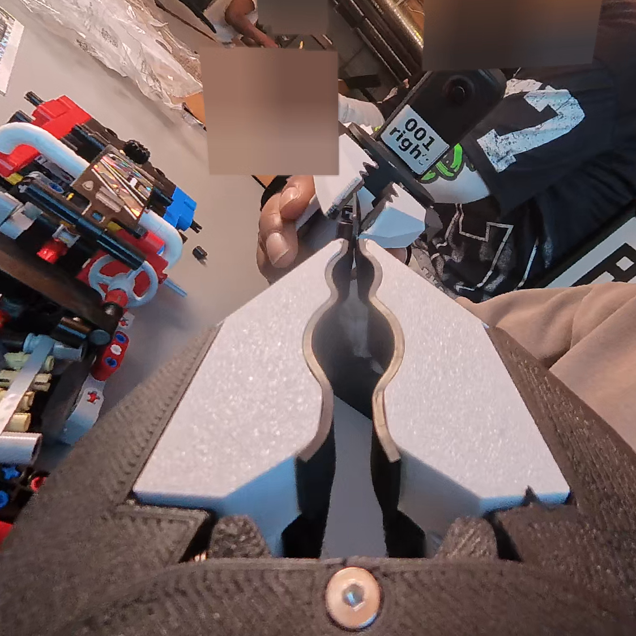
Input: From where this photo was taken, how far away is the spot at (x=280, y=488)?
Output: 0.071 m
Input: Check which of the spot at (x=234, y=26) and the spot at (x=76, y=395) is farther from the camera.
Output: The spot at (x=234, y=26)
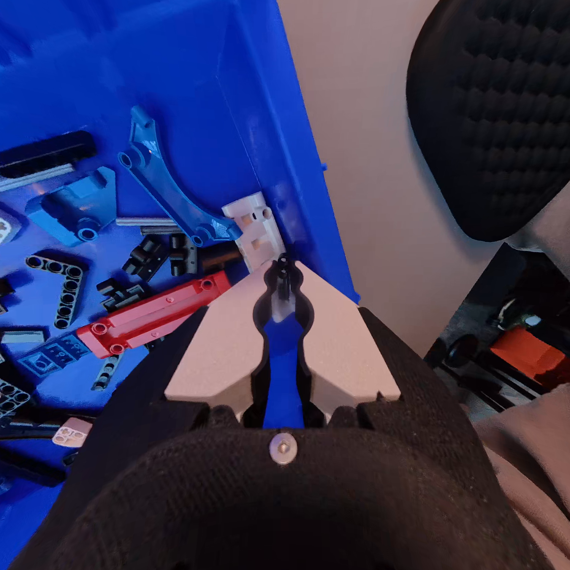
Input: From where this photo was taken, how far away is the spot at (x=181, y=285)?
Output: 0.142 m
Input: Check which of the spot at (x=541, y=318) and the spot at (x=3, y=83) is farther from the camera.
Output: The spot at (x=541, y=318)
